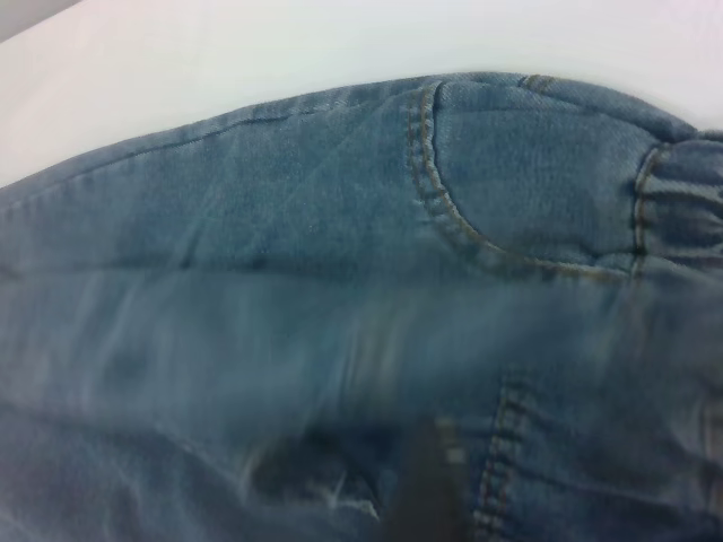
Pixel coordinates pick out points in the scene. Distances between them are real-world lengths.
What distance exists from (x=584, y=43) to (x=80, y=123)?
0.292 metres

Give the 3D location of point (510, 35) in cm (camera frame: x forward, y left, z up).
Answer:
(25.1, -5.6, 8.8)

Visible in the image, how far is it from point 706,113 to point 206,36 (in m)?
0.244

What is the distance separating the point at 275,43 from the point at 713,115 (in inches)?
7.68

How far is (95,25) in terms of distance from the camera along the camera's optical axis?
41.8 centimetres

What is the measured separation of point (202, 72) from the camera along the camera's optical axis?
348mm

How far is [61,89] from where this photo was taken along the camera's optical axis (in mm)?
423

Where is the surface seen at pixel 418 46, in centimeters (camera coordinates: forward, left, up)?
(27.3, -2.5, 9.1)

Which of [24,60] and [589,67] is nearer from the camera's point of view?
[589,67]

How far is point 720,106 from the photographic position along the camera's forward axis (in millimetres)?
205

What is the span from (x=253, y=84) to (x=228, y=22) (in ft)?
0.144

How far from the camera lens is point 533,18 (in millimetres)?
247

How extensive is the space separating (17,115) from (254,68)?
0.207 meters

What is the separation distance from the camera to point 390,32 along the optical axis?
28.4cm

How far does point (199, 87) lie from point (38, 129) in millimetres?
143

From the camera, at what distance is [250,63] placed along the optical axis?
33.0 centimetres

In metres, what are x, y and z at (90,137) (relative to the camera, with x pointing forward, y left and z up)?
(0.394, 0.150, 0.080)

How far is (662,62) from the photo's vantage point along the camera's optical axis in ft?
0.713

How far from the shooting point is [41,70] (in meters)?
0.443
